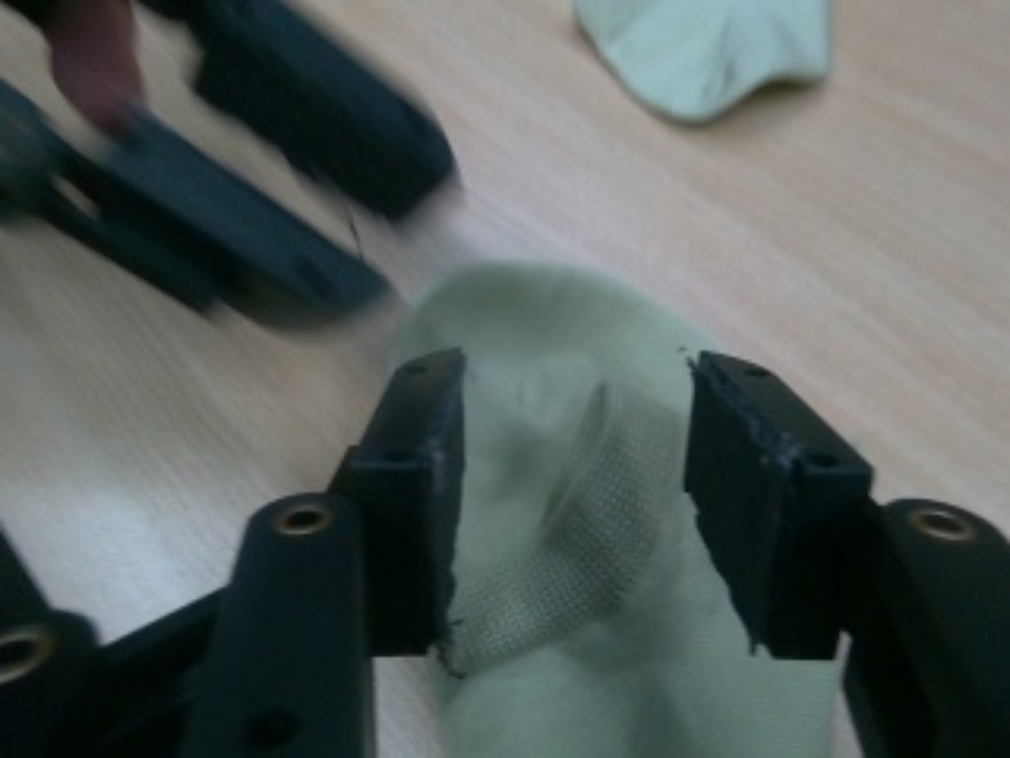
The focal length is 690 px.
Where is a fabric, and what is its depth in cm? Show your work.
Pixel: (695, 52)
Endpoints: (607, 61), (828, 61)
Size in the image = 828 − 607 = 221 px
Physical size ≈ 6.6 cm
Depth = focal length × physical size / size in the image = 690 × 6.6 / 221 = 20.6 cm
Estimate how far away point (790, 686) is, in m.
0.11
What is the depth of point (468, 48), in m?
0.22
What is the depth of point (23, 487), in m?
0.15
